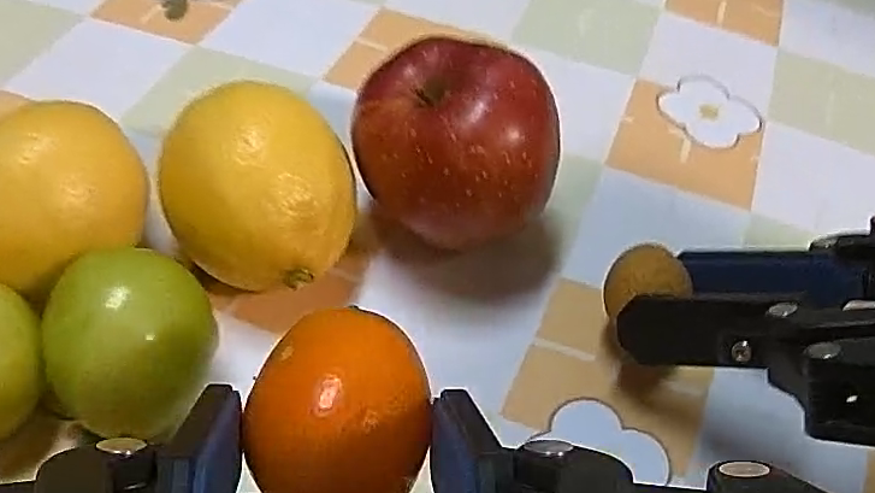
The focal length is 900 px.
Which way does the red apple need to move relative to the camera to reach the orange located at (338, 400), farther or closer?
Closer

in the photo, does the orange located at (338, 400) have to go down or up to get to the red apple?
Up

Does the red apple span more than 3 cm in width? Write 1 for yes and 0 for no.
1

